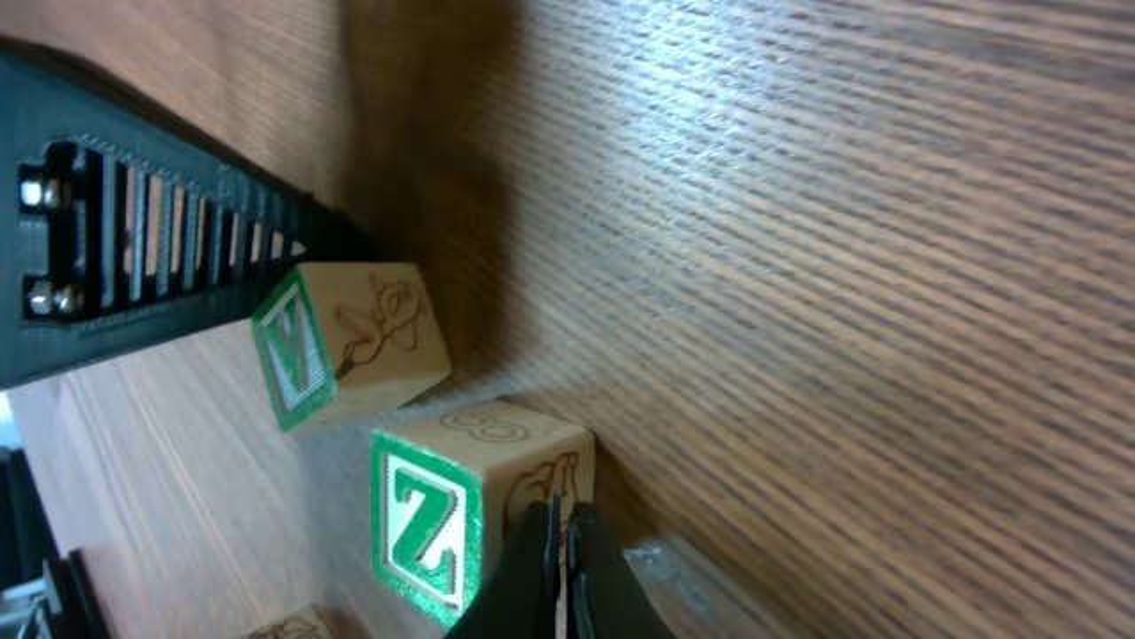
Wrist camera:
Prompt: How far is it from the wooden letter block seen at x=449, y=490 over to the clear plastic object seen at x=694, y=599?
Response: The estimated distance from the clear plastic object seen at x=694, y=599 to the wooden letter block seen at x=449, y=490 is 47 millimetres.

